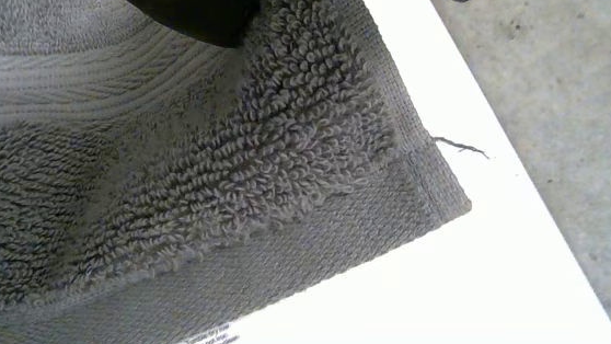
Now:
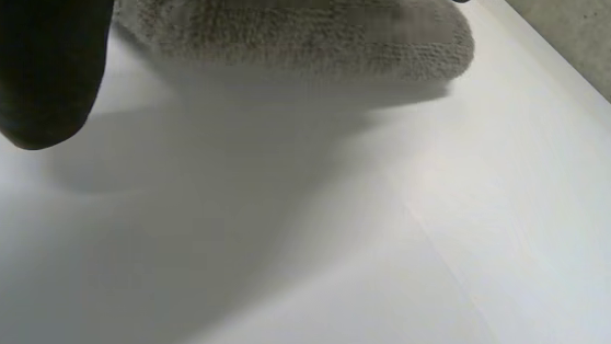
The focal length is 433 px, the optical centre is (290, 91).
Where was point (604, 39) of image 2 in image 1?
out of view
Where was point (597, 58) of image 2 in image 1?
[464, 16]
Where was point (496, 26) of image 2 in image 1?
out of view
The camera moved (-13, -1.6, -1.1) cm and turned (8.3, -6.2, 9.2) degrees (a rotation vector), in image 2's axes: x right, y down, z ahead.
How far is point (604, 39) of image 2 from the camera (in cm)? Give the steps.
Same point in image 1: out of view, so can't triangulate
Depth: about 57.1 cm
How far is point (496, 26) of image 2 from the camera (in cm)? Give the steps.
Same point in image 1: out of view, so can't triangulate
Depth: about 55.1 cm
